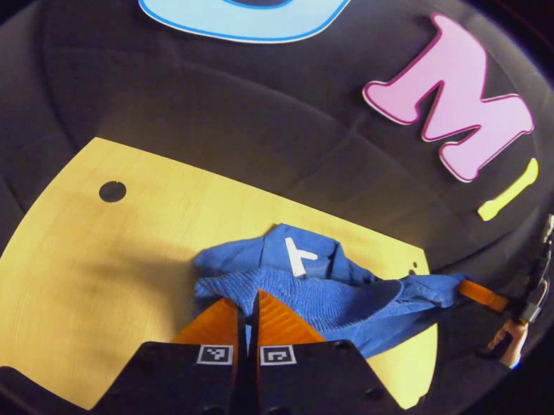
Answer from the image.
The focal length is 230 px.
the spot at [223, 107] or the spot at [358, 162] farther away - the spot at [358, 162]
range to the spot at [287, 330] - 9 cm
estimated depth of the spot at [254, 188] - 55 cm
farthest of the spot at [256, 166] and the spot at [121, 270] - the spot at [256, 166]
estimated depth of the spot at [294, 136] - 38 cm
